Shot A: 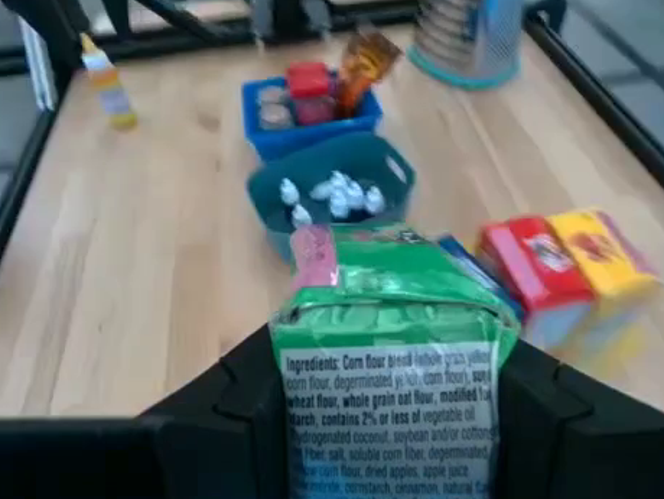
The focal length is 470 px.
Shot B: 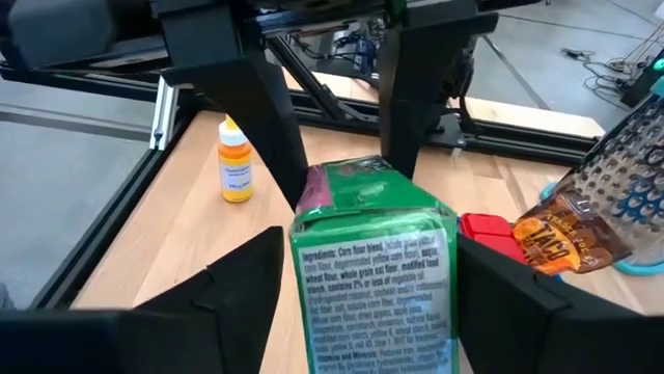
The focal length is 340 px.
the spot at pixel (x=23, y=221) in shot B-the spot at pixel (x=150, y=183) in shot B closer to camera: the spot at pixel (x=150, y=183) in shot B
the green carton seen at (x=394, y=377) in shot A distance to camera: 74 mm
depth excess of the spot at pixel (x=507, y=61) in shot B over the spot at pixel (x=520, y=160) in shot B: 2617 mm
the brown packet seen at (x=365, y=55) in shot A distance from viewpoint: 541 mm
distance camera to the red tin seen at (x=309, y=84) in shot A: 517 mm
